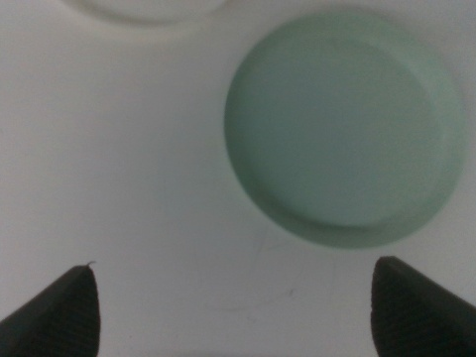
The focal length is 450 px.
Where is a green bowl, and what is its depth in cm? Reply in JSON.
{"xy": [346, 126], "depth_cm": 35.1}
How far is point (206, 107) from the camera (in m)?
0.341
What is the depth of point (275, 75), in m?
0.352
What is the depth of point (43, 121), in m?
0.325
